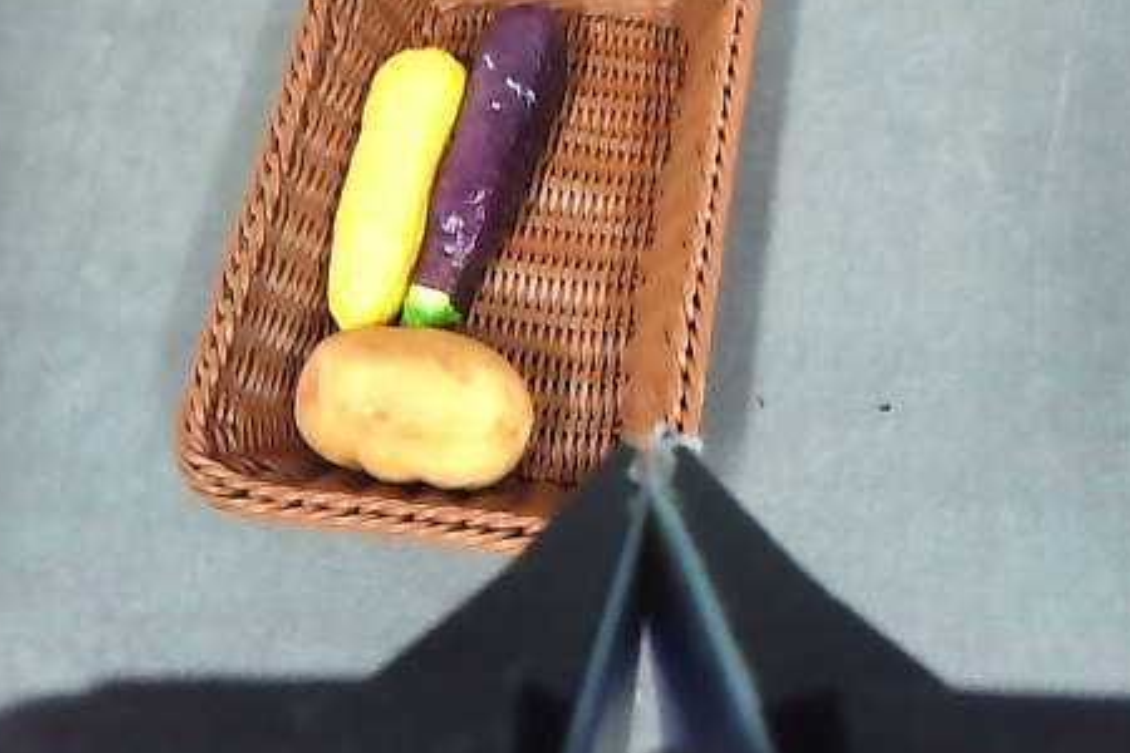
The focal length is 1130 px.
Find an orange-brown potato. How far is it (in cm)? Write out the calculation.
Pixel: (413, 405)
Edges: (294, 393), (537, 418)
Size in pixels = √((537 - 294)² + (418 - 393)²) = 244 px
Physical size ≈ 9.2 cm
Distance from the camera = focal length × physical size / size in pixels = 1130 × 9.2 / 244 = 42.6 cm
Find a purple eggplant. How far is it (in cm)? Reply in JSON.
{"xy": [488, 159], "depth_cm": 48.1}
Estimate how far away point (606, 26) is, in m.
0.549
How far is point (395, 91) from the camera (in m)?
0.488
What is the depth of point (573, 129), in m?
0.528
